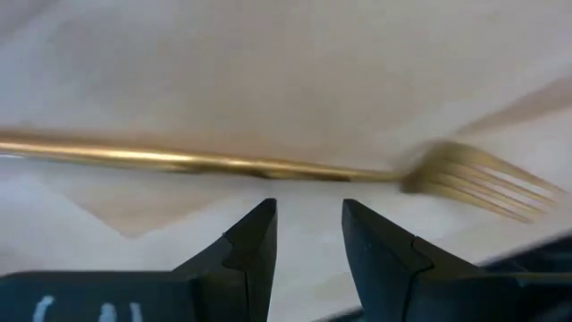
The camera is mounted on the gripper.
Required end-effector translation to the gold fork at (459, 173)? Give it in inches. Leave out the unit. Positive means left and up and forward. [-2.8, 0.1, 1.2]
